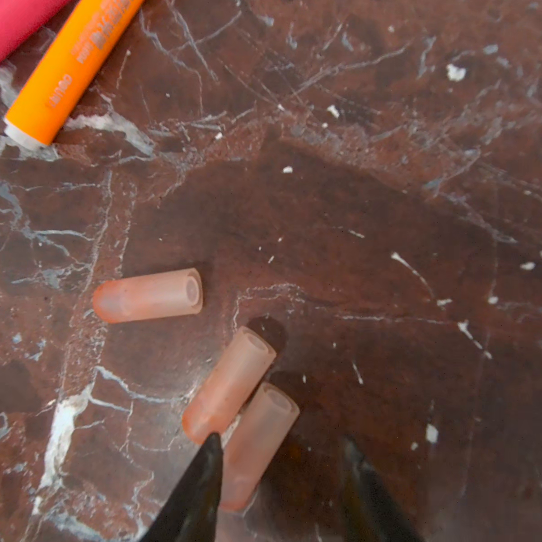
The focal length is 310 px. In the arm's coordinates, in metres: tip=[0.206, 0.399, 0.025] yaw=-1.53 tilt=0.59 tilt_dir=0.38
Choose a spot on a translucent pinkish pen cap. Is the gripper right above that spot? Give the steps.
Translucent pinkish pen cap: pixel (259, 450)
Spot straight below the gripper: (276, 437)
Gap right in the picture ≈ -0.005 m
Gap up in the picture ≈ -0.004 m
Picture right, in the arm's axes = (cos(yaw), sin(yaw)) = (cos(-1.53), sin(-1.53)) = (0.041, -0.999)
Picture up, in the arm's axes = (-sin(yaw), cos(yaw)) = (0.999, 0.041)
Move = gap right * picture right + gap up * picture up = -0.005 * (0.041, -0.999) + (-0.004) * (0.999, 0.041) = (-0.004, 0.005) m
Target = tip + move = (0.206, 0.399) + (-0.004, 0.005) = (0.202, 0.404) m
Distance to move = sqrt((-0.004)^2 + 0.005^2) = 0.006 m
Lined up (within 0.02 m)? 0.006 < 0.02, so yes
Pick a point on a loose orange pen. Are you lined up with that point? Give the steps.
Loose orange pen: pixel (73, 70)
Spot straight below the gripper: (276, 437)
Gap right in the picture ≈ -0.081 m
Gap up in the picture ≈ 0.128 m
Picture right, in the arm's axes = (cos(yaw), sin(yaw)) = (cos(-1.53), sin(-1.53)) = (0.041, -0.999)
Picture up, in the arm's axes = (-sin(yaw), cos(yaw)) = (0.999, 0.041)
Move = gap right * picture right + gap up * picture up = -0.081 * (0.041, -0.999) + 0.128 * (0.999, 0.041) = (0.125, 0.086) m
Target = tip + move = (0.206, 0.399) + (0.125, 0.086) = (0.331, 0.485) m
Distance to move = sqrt(0.125^2 + 0.086^2) = 0.152 m
Lined up (within 0.02 m)? 0.152 >= 0.02, so no
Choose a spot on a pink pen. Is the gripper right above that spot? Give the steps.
Pink pen: pixel (3, 23)
Spot straight below the gripper: (276, 437)
Gap right in the picture ≈ -0.115 m
Gap up in the picture ≈ 0.153 m
Picture right, in the arm's axes = (cos(yaw), sin(yaw)) = (cos(-1.53), sin(-1.53)) = (0.041, -0.999)
Picture up, in the arm's axes = (-sin(yaw), cos(yaw)) = (0.999, 0.041)
Move = gap right * picture right + gap up * picture up = -0.115 * (0.041, -0.999) + 0.153 * (0.999, 0.041) = (0.148, 0.121) m
Target = tip + move = (0.206, 0.399) + (0.148, 0.121) = (0.354, 0.520) m
Distance to move = sqrt(0.148^2 + 0.121^2) = 0.191 m
Lined up (within 0.02 m)? 0.191 >= 0.02, so no
